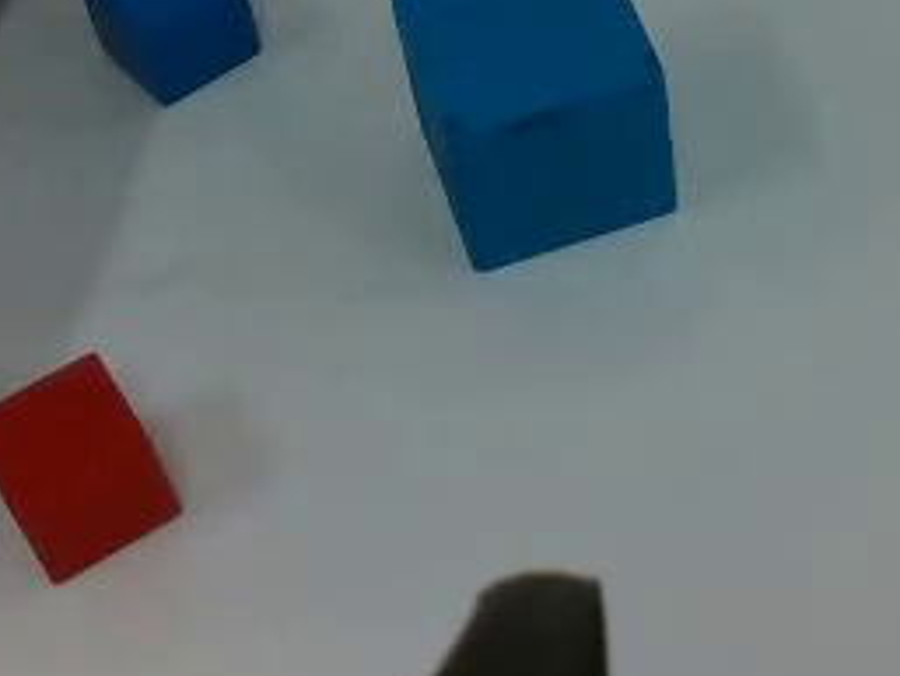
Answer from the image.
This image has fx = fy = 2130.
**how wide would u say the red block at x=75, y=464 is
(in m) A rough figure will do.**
0.03 meters

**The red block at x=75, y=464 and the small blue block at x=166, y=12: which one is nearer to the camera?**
The red block

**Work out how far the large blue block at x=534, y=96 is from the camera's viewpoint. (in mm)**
454 millimeters

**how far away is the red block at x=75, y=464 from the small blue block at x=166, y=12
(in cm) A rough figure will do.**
12 centimeters

